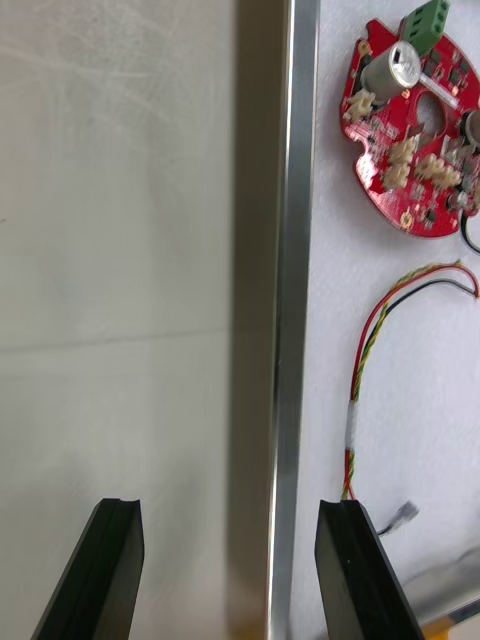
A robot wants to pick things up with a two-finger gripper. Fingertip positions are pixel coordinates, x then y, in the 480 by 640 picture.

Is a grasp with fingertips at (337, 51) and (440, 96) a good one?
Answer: Yes

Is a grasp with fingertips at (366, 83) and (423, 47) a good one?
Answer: No

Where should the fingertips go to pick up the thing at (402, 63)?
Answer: [[377, 20], [406, 118]]

